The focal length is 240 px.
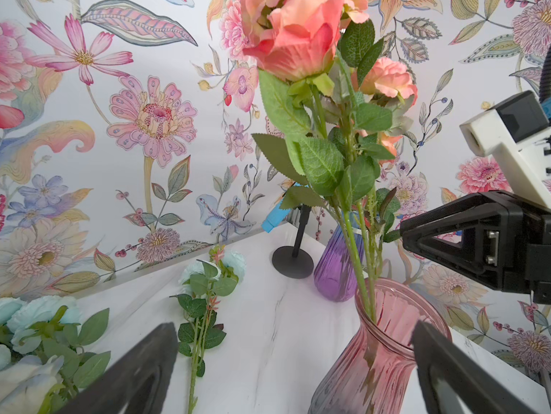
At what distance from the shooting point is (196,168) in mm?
547

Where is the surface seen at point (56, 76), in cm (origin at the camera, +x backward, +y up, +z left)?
(-34.5, 16.3, 28.9)

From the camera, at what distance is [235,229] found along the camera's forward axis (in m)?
0.723

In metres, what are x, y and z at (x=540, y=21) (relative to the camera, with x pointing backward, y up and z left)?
(-0.425, 0.342, -0.524)

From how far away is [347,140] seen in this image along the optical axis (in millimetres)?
195

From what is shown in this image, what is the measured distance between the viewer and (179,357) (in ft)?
1.260

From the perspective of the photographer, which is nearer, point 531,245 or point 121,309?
point 531,245

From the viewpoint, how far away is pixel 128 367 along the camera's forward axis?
0.077 m

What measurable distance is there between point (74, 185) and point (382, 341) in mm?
477

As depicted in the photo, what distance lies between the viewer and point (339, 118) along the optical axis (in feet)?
0.632

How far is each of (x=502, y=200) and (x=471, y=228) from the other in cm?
3.4

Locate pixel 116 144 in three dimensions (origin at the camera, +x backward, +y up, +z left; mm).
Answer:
(-425, 97, 260)

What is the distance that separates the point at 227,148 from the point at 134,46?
0.247m

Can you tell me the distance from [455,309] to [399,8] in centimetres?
74.5

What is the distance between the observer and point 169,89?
1.468ft

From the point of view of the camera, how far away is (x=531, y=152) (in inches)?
6.47

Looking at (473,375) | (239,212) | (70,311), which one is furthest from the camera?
(239,212)

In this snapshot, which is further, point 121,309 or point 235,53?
point 235,53

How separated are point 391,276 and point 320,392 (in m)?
0.498

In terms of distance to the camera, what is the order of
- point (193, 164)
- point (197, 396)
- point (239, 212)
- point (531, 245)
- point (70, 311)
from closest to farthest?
point (531, 245), point (197, 396), point (70, 311), point (193, 164), point (239, 212)

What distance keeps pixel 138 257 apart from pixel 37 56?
34.4 cm

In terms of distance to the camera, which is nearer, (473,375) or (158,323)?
(473,375)

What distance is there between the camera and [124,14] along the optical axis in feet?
1.197
